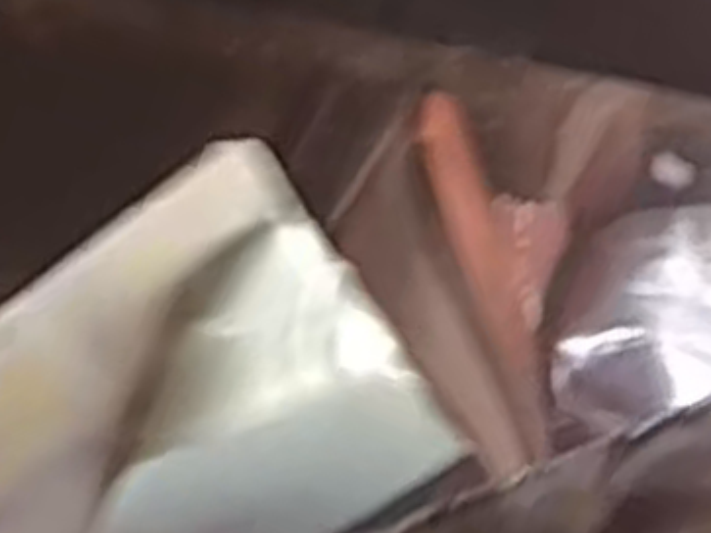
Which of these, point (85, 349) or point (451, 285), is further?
point (451, 285)

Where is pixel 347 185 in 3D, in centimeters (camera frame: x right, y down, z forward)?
(-0.4, -3.5, 63.6)

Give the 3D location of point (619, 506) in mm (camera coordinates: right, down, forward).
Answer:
(48, 44, 274)

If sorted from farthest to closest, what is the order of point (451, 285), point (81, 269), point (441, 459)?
point (451, 285)
point (441, 459)
point (81, 269)

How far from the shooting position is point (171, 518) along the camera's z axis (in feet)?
0.85

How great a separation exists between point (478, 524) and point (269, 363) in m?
0.06

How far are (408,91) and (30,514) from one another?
1.330ft

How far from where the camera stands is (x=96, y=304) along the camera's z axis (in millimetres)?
241

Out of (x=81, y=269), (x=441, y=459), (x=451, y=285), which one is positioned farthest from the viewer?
(x=451, y=285)

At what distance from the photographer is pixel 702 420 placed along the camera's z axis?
0.921 feet

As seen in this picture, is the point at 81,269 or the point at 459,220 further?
the point at 459,220

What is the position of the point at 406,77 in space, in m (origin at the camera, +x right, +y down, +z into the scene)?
(0.020, -0.079, 0.632)

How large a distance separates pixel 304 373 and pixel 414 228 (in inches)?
15.59

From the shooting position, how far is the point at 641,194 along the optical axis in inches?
47.55

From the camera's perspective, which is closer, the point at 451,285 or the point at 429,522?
the point at 429,522

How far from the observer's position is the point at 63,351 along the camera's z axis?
0.800 ft

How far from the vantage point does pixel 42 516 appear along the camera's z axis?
256mm

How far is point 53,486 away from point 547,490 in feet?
0.30

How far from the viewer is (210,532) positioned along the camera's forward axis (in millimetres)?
265

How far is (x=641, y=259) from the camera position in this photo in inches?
41.79

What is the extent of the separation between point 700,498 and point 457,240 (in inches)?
15.08

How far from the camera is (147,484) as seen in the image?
0.836ft
